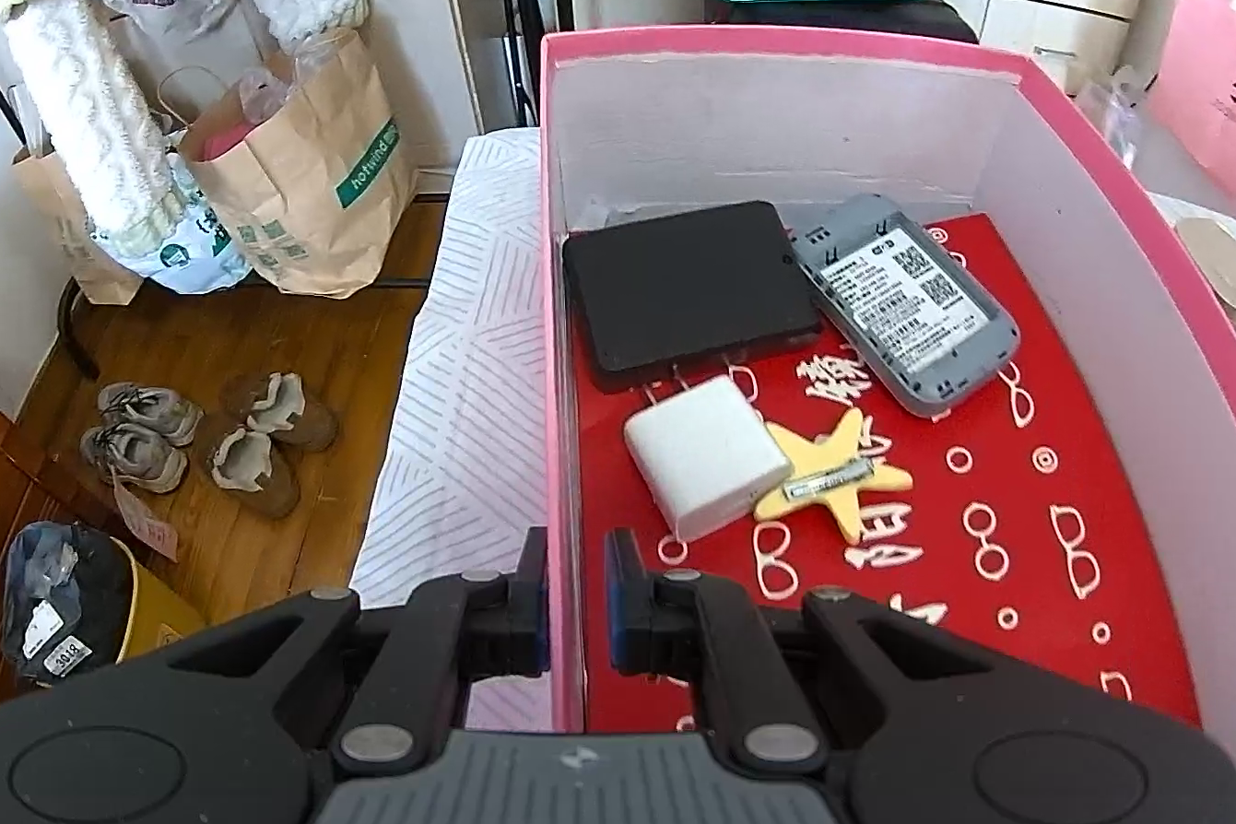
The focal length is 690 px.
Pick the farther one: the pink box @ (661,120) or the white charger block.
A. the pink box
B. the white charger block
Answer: A.
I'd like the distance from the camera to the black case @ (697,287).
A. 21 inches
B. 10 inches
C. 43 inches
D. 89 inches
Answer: B.
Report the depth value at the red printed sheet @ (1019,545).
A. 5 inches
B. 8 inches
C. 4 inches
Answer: B.
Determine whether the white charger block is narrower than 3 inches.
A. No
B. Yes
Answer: B.
